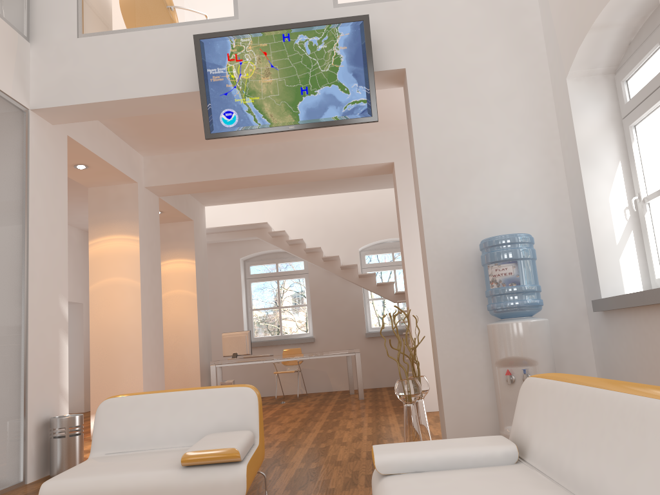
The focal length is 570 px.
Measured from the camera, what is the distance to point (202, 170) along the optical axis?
7190mm

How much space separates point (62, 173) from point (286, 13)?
2.49 meters

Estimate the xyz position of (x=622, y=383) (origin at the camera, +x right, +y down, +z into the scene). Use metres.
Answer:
(0.85, 0.40, 1.66)

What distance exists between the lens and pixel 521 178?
4404 millimetres

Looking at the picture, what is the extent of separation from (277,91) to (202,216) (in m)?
5.54

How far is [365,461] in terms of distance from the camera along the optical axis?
412 cm

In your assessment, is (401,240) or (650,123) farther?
(401,240)

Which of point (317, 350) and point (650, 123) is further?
point (317, 350)

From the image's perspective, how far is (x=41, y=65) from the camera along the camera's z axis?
4.86 meters

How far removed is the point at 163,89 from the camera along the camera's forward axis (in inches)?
187

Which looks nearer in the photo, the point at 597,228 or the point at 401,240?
the point at 597,228

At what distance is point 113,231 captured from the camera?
22.8 feet

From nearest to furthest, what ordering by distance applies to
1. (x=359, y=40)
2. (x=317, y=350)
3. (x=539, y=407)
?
(x=539, y=407)
(x=359, y=40)
(x=317, y=350)

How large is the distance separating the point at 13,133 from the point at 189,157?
9.08 ft

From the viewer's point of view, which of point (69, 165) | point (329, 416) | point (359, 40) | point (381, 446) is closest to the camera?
point (381, 446)

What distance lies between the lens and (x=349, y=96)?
4.50 metres

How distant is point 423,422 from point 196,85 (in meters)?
3.26

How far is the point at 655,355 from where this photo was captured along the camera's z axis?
128 inches

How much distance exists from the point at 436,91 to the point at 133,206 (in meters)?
4.11

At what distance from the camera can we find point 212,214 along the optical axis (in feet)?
36.7

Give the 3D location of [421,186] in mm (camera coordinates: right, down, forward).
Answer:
(710, -474, 4450)

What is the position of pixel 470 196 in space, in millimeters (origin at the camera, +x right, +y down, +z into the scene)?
(1081, -390, 4408)

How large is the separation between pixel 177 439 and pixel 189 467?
0.56m
